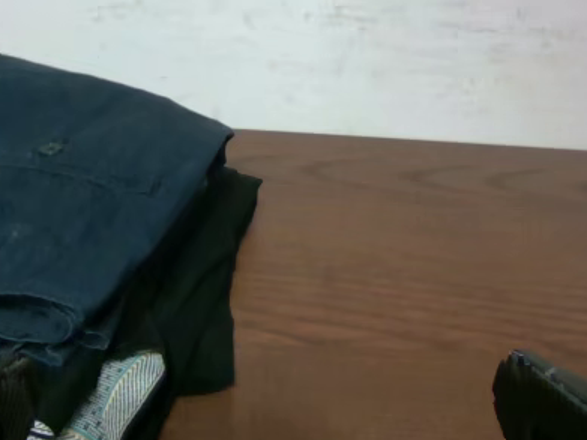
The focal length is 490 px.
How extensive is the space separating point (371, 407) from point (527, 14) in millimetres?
464

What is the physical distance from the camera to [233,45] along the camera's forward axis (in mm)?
544

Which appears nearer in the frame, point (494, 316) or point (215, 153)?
point (215, 153)

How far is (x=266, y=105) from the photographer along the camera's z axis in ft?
1.924

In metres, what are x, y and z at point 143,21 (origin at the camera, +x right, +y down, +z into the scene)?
(-0.168, -0.221, 0.527)

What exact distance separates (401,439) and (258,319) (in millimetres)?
118

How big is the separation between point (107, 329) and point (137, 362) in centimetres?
2.4

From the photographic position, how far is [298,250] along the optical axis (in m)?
0.409

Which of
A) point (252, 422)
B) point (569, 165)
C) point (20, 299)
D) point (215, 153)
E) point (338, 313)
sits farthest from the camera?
point (569, 165)

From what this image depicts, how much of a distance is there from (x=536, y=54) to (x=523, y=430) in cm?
57.2

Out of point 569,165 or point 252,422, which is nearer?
point 252,422

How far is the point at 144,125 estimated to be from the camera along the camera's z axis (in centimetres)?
32.8

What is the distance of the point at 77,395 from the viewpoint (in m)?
0.218

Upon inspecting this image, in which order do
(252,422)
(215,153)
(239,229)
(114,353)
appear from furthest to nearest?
1. (239,229)
2. (215,153)
3. (252,422)
4. (114,353)

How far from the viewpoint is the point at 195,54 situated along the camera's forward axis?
0.549 m

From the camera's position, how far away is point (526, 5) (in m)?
0.529

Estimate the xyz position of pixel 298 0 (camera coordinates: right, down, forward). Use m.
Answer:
(0.004, -0.237, 0.519)

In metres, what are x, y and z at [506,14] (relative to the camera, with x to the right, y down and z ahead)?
(0.232, -0.225, 0.533)

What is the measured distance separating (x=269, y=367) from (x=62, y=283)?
0.453 feet

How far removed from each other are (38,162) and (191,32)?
0.309m

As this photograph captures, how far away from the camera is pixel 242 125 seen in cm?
60.0

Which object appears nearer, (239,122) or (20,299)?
(20,299)

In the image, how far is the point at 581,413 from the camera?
7.4cm
